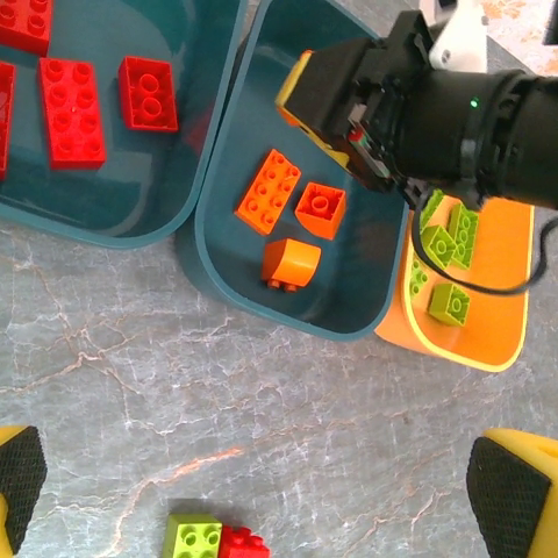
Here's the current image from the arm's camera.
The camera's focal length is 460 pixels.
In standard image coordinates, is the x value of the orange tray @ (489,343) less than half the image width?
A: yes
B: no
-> B: no
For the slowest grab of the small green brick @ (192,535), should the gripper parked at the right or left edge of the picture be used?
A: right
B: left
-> A: right
